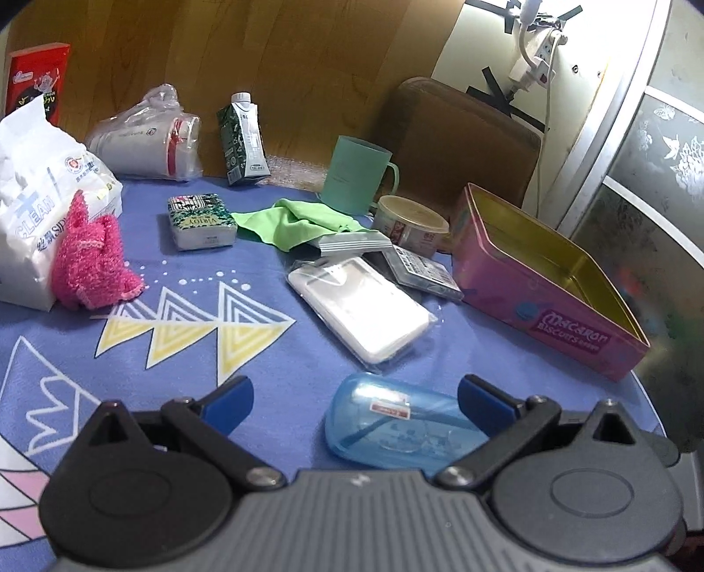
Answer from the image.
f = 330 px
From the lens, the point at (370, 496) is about 5 centimeters away.
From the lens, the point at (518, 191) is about 61 centimeters away.
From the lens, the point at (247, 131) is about 38 centimeters away.
